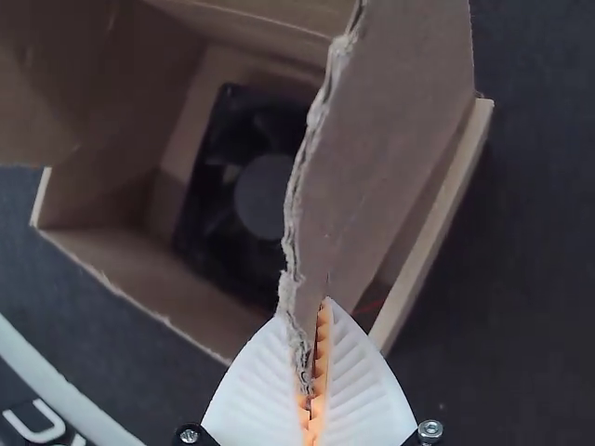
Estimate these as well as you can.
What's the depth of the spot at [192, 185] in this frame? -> Roughly 252mm.
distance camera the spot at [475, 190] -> Approximately 239mm.
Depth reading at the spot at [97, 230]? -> That's 252mm.
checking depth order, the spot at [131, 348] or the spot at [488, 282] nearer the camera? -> The spot at [488, 282].
